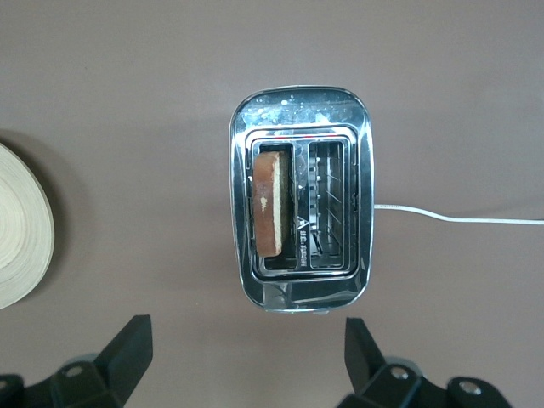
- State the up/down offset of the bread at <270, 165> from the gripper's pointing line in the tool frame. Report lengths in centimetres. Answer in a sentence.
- In the gripper's frame, the bread at <270, 165> sits relative to its pointing line, up or down, at 8.0 centimetres up.
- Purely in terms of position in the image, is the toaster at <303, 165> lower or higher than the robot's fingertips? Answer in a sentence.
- In the image, the toaster at <303, 165> appears higher than the robot's fingertips.
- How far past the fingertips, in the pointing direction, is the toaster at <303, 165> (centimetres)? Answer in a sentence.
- Ignoring sideways offset, the toaster at <303, 165> is ahead of the fingertips along the gripper's axis by 19.7 centimetres.
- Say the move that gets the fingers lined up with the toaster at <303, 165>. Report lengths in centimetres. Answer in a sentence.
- You point straight at the toaster at <303, 165> after moving 4.3 centimetres right and 8.0 centimetres up.
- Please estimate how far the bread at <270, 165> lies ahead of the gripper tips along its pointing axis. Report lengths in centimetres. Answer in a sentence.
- To be level with the bread at <270, 165>, the gripper must still advance 15.4 centimetres.
